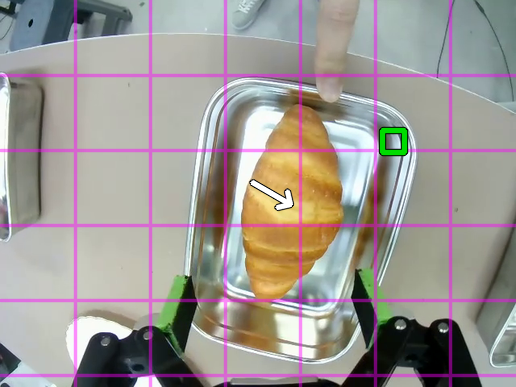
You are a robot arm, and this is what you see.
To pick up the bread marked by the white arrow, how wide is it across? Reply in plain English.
To grasp the bread marked by the white arrow, the gripper must open about 6.4 cm.
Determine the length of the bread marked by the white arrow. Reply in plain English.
Measured along its longest side, the bread marked by the white arrow is about 12.5 cm.
